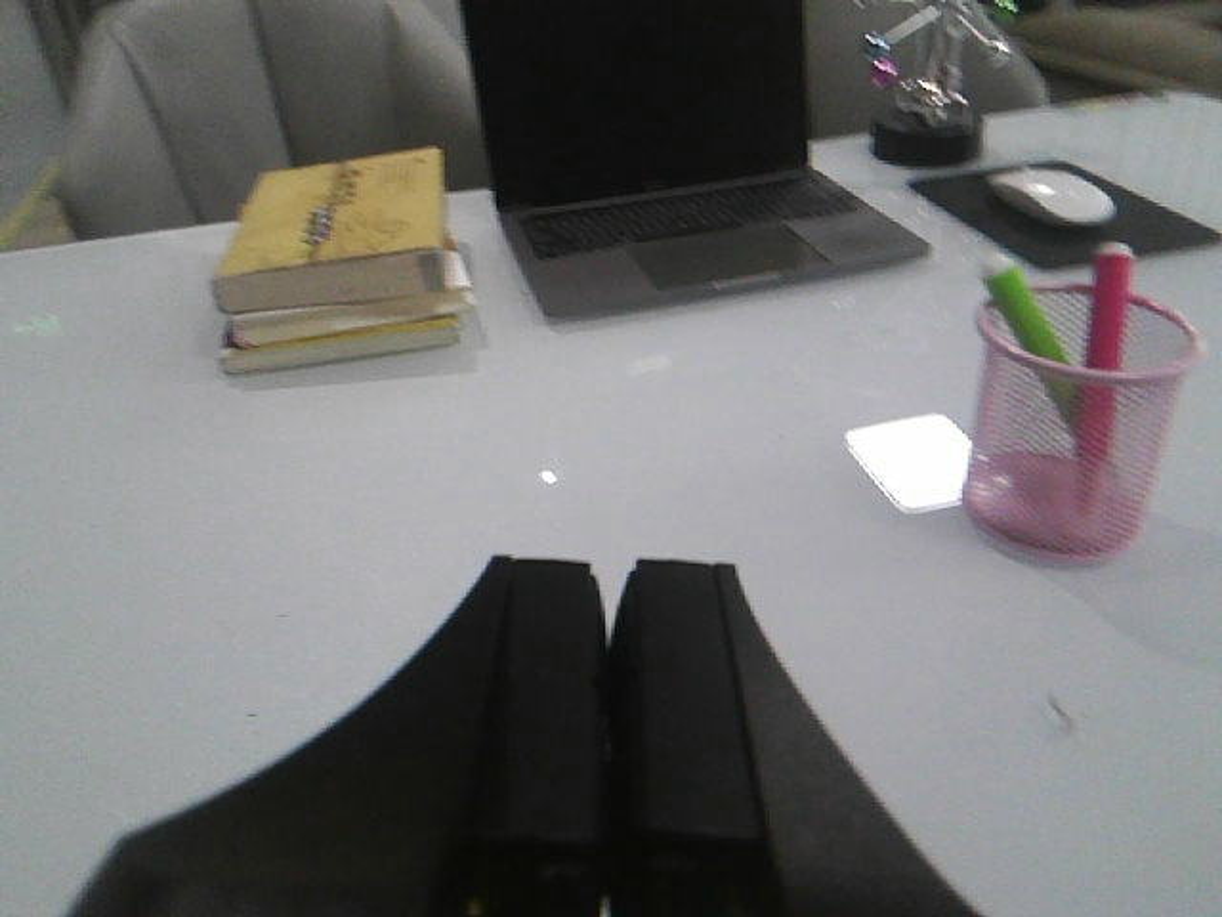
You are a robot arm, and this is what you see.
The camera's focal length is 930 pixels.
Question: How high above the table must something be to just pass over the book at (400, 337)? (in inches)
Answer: About 0.6 inches.

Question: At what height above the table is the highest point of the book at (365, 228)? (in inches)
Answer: About 3.0 inches.

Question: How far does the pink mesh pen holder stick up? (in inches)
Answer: About 3.9 inches.

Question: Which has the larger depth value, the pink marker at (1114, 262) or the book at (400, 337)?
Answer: The book.

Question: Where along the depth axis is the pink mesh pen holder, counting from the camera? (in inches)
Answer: About 16.2 inches.

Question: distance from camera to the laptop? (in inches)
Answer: About 33.5 inches.

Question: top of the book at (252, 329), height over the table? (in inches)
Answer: About 1.6 inches.

